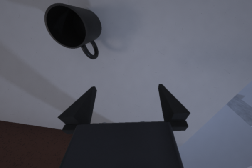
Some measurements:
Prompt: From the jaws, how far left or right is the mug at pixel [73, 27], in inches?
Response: left 5.2 in

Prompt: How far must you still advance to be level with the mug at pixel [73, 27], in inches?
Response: 6.0 in

